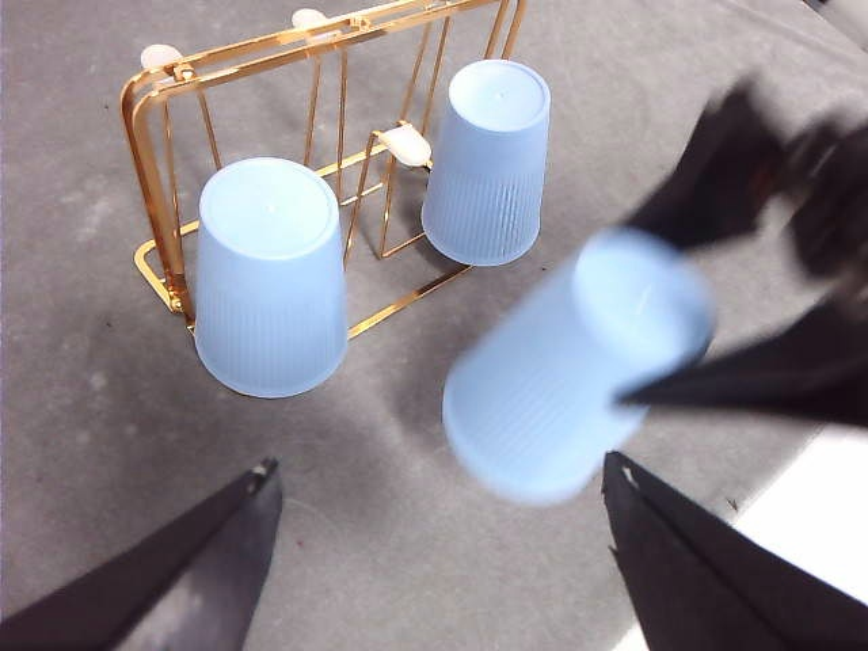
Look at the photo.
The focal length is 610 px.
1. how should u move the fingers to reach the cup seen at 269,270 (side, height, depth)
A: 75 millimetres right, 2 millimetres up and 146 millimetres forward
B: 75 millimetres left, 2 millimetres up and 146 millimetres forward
B
